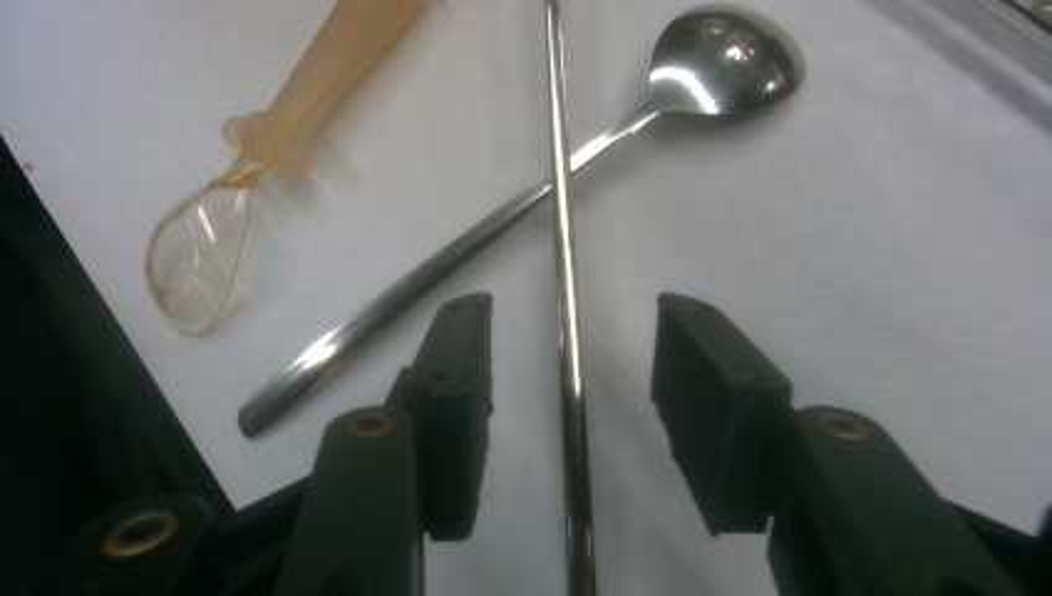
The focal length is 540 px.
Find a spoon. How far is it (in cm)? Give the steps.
Position in the image: (199, 234)
Endpoints: (231, 121), (300, 166)
Span in the image = √((300 − 231)² + (166 − 121)²) = 82 px
Actual span ≈ 2.3 cm
Depth = focal length × actual span ÷ span in the image = 540 × 2.3 ÷ 82 = 15.1 cm
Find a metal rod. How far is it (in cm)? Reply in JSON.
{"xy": [571, 378], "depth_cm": 13.2}
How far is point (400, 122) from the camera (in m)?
0.157
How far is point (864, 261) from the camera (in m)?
0.136
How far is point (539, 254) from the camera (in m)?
0.143
